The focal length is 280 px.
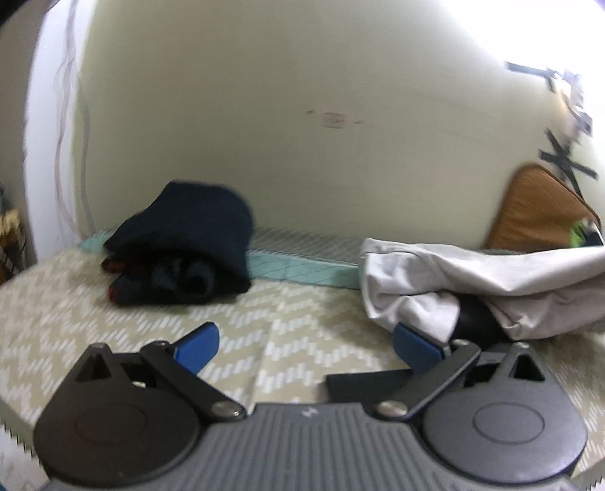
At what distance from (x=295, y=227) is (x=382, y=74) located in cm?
33.7

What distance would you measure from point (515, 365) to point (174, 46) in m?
0.665

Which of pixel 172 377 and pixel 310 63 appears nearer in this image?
pixel 172 377

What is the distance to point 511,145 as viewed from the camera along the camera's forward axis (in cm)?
43.8

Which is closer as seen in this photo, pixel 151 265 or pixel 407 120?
pixel 151 265

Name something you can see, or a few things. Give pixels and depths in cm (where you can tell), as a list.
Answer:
- patterned bedspread [114,325]: 21.9 cm
- crumpled white cotton garment [473,287]

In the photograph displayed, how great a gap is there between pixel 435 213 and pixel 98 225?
2.463 feet

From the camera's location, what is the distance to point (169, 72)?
424mm

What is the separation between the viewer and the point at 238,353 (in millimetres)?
217

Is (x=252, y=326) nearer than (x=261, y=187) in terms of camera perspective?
Yes

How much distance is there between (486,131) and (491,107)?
57 mm

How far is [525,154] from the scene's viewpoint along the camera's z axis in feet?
1.443

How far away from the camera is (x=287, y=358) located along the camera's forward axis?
21.7 cm

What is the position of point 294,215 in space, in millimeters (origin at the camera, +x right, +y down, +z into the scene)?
(-24, -83, 526)

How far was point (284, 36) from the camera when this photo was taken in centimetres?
39.9

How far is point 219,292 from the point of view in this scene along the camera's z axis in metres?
0.284

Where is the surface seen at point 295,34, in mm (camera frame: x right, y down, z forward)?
(-21, -414, 396)

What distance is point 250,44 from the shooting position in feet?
1.331
